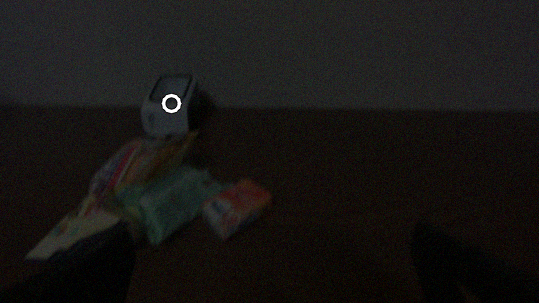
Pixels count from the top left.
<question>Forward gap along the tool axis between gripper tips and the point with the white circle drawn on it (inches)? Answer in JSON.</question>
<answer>{"estimate_in": 16.0}</answer>
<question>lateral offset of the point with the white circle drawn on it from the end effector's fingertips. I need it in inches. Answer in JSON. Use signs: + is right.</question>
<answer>{"right_in": -6.9}</answer>
